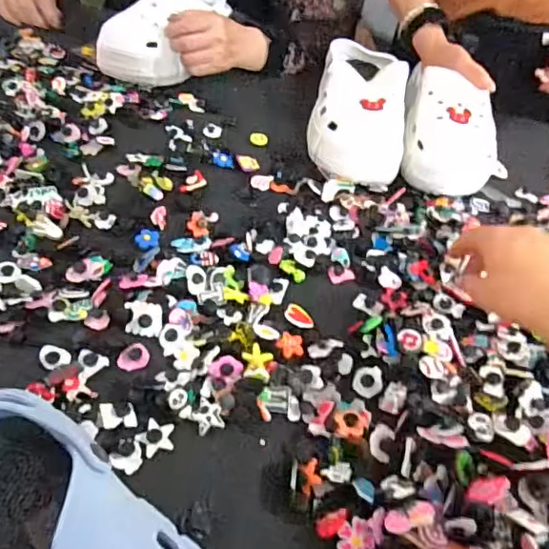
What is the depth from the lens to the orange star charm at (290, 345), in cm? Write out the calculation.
Edge pixels: (286, 331), (286, 360)
Actual span across the view ≈ 2.5 cm
Span in the image = 360 − 331 = 29 px
Focal length ≈ 530 px
Depth = focal length × actual span / span in the image = 530 × 2.5 / 29 = 45.7 cm
